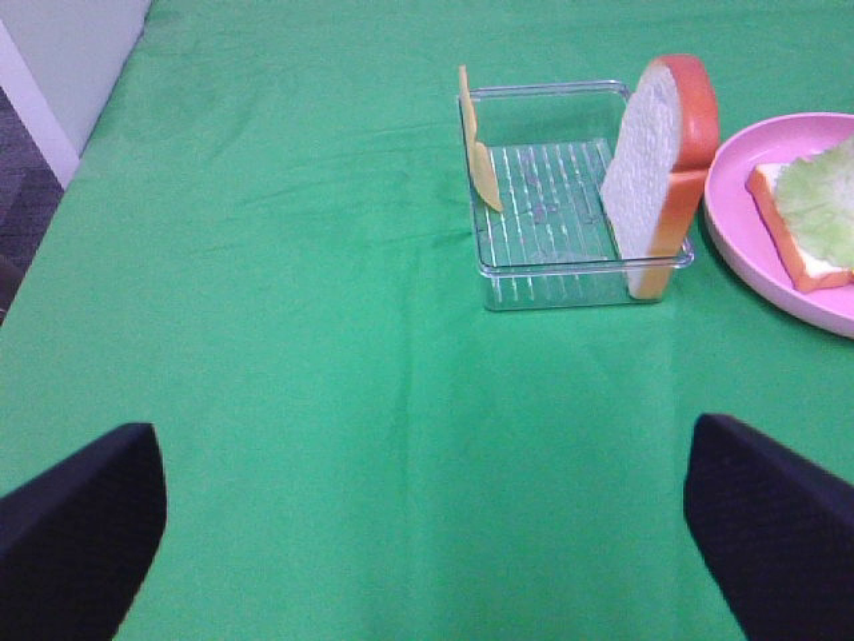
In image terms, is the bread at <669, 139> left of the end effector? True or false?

False

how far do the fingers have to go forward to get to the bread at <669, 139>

About 26.9 cm.

